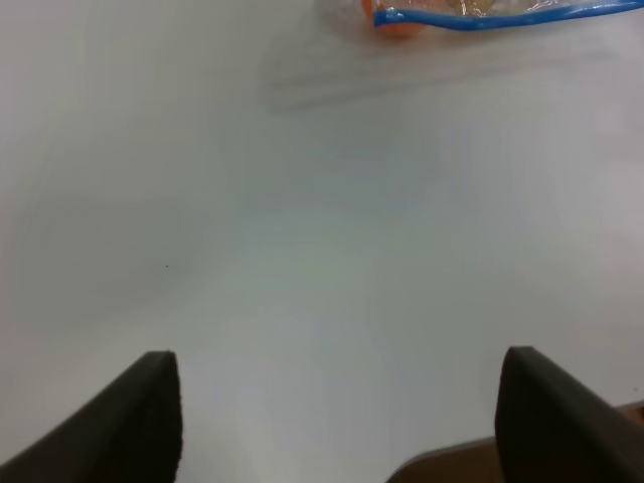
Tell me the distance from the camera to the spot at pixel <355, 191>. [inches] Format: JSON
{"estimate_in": 17.8}
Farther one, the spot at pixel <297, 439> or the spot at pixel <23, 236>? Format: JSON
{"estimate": "spot at pixel <23, 236>"}
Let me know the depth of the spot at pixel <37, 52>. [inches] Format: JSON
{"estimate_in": 20.0}
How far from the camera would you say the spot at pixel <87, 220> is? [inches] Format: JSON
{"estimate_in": 16.8}
